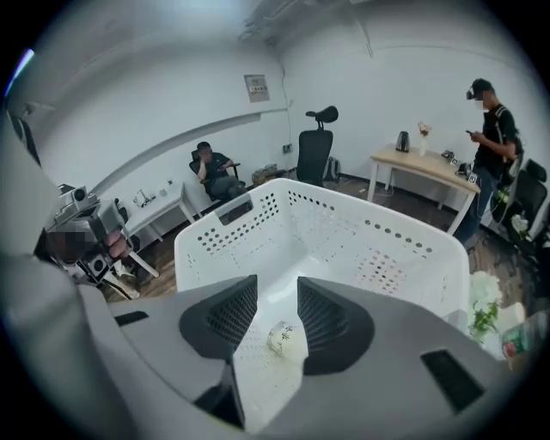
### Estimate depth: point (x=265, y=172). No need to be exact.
Point (x=265, y=172) appears at a camera distance of 2.7 m.

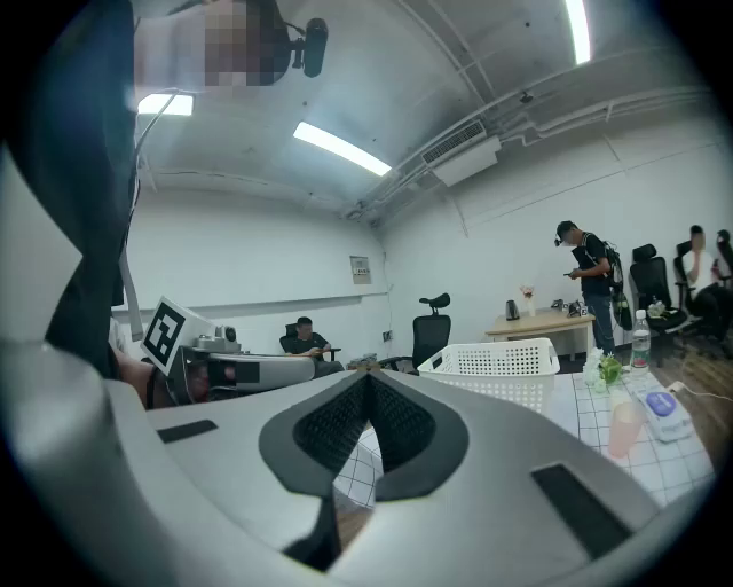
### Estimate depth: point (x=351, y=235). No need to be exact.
Point (x=351, y=235) appears at a camera distance of 3.5 m.

